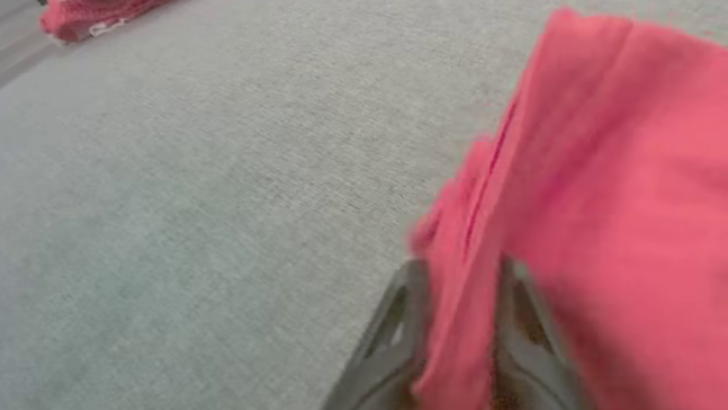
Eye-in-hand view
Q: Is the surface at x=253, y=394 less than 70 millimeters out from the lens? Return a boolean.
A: False
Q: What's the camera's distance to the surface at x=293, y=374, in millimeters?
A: Roughly 156 millimeters.
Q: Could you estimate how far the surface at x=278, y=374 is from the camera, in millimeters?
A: Roughly 158 millimeters.
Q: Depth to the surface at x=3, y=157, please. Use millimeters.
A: Roughly 344 millimeters.
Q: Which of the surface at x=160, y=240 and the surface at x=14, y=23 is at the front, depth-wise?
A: The surface at x=160, y=240.
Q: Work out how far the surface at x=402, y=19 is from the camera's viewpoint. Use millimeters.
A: Roughly 268 millimeters.
